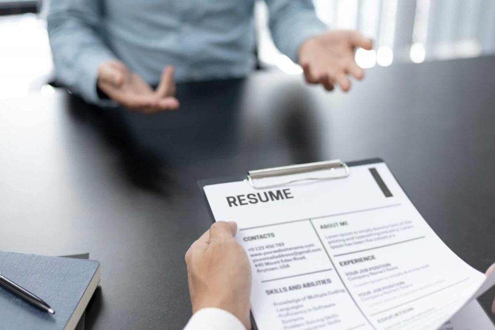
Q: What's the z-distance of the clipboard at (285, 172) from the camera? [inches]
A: around 36.9 inches
